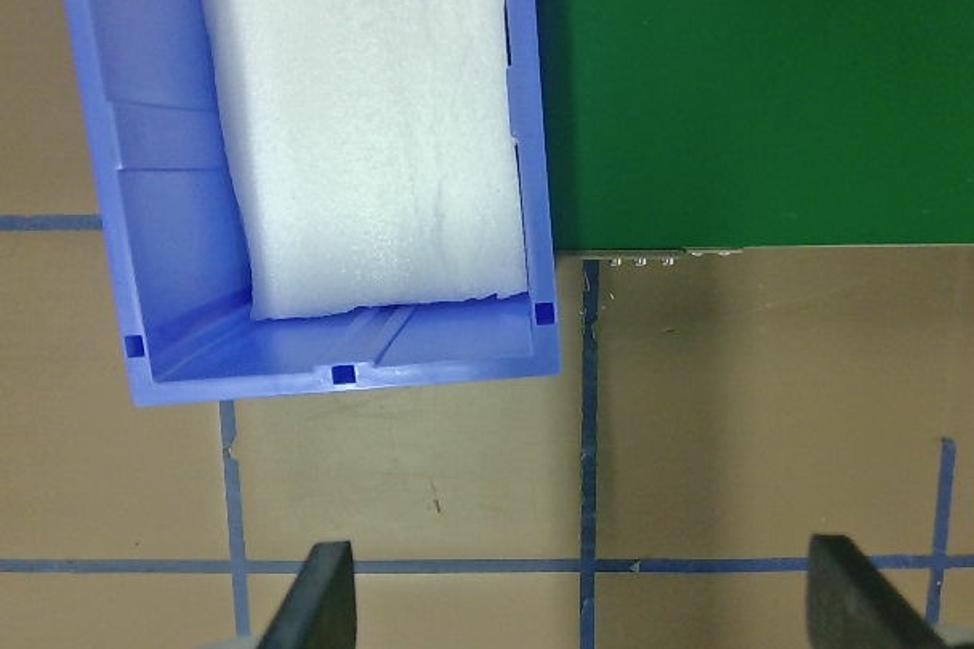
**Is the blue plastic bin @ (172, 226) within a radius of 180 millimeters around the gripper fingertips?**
no

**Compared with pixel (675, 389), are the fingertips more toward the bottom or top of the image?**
bottom

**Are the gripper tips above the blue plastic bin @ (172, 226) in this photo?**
no

